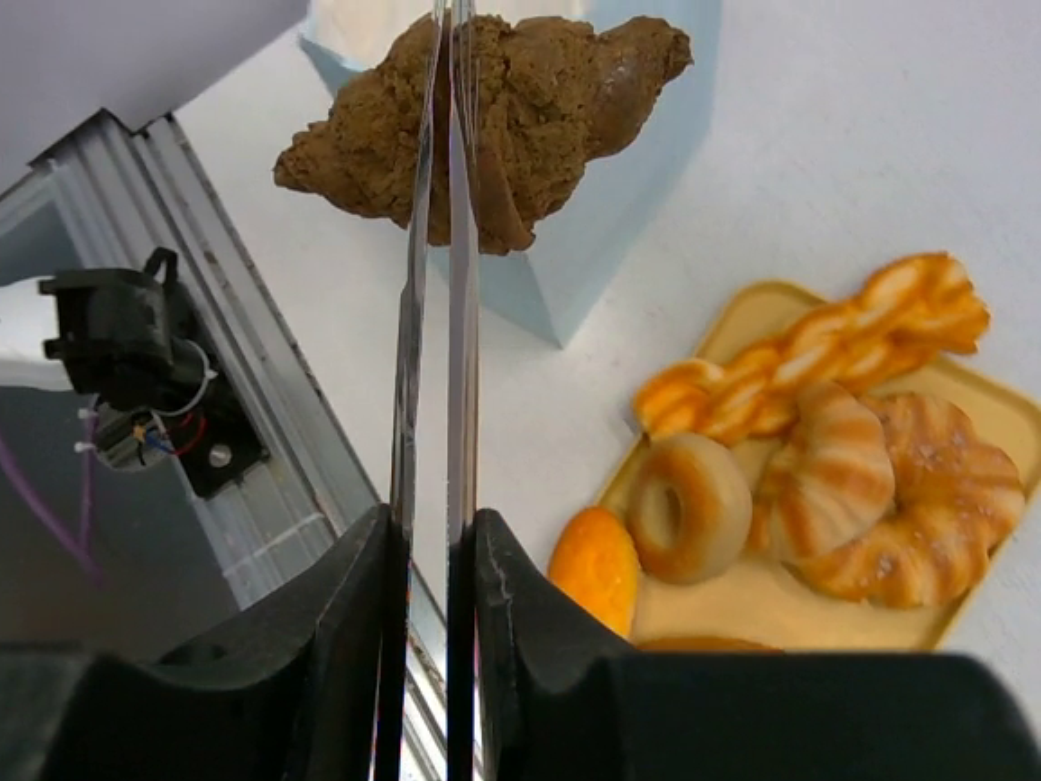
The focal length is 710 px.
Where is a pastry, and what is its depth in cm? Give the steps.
Pixel: (690, 509)
Edges: (673, 581), (708, 439)
Apparent span = √((708 - 673)² + (581 - 439)²) = 146 px
True span ≈ 9.1 cm
Distance from the camera = focal length · true span / apparent span = 710 · 9.1 / 146 = 44.3 cm
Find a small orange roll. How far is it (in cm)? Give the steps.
Pixel: (594, 567)
Edges: (563, 531), (636, 593)
Apparent span = √((636 - 563)² + (593 - 531)²) = 96 px
True span ≈ 5.9 cm
Distance from the camera = focal length · true span / apparent span = 710 · 5.9 / 96 = 43.6 cm
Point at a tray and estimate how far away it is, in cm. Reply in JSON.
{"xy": [755, 603], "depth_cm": 46.2}
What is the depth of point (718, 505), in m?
0.40
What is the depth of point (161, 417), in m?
0.59
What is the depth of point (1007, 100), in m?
0.49
